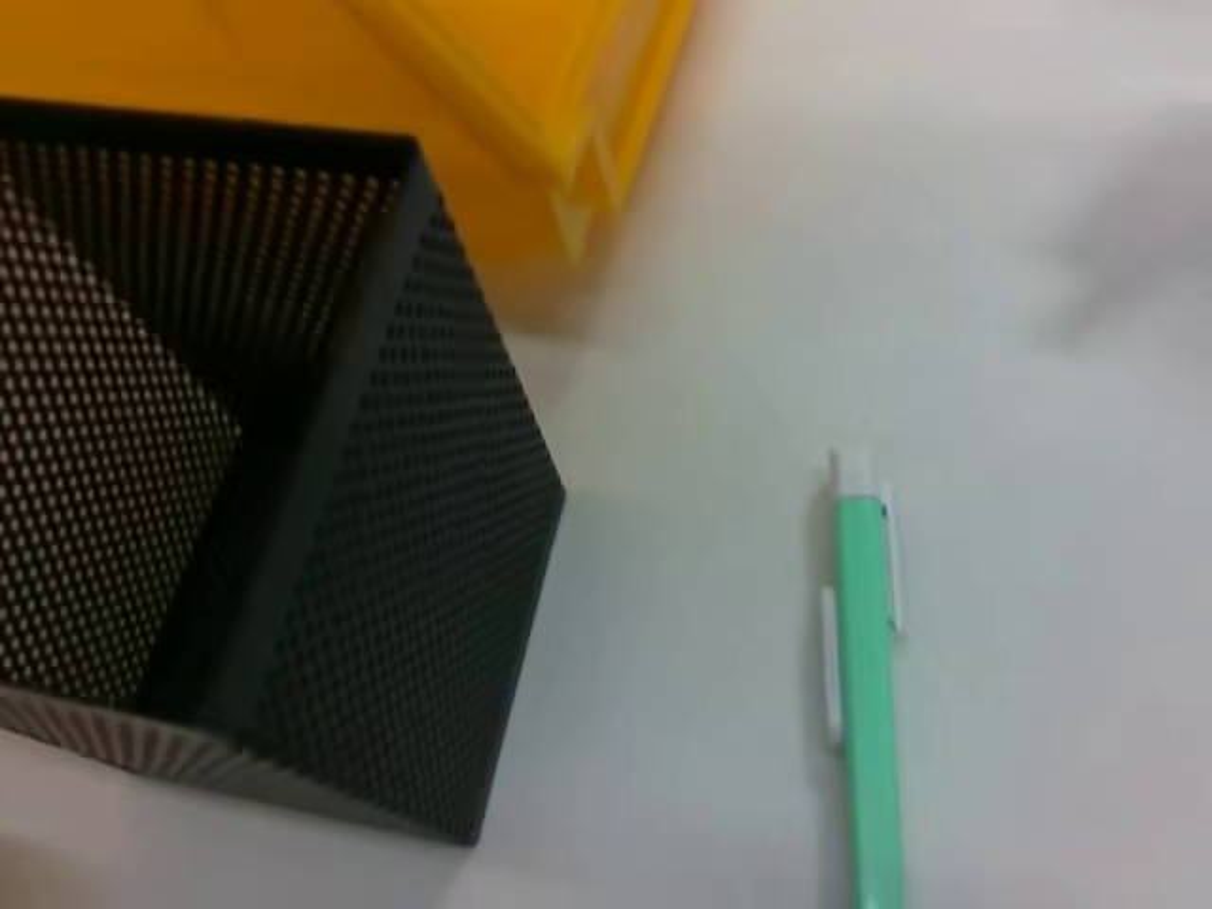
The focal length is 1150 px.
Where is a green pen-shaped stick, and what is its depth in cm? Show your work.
Pixel: (864, 610)
Edges: (827, 679), (891, 678)
Size in the image = sqrt((891 - 827)^2 + (679 - 678)^2) = 64 px
Physical size ≈ 1.2 cm
Distance from the camera = focal length * physical size / size in the image = 1150 * 1.2 / 64 = 21.6 cm
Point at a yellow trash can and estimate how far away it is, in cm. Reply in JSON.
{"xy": [527, 99], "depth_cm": 19.2}
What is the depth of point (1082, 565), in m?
0.214
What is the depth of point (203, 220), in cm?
16.5
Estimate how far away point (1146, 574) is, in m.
0.212
